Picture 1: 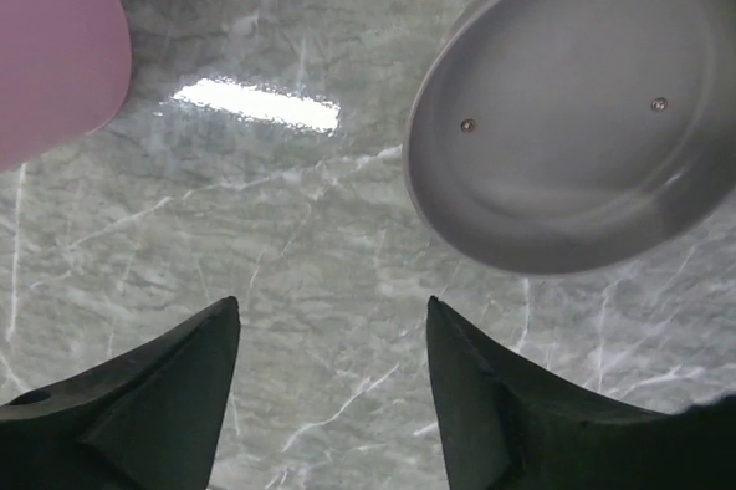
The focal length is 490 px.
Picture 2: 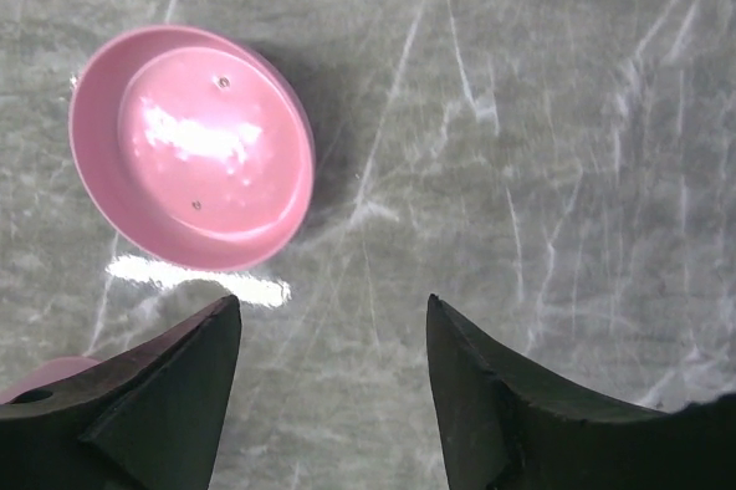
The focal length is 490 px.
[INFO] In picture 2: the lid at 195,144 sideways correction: Left: 6.8 centimeters
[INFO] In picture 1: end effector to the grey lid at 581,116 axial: 7.1 centimeters
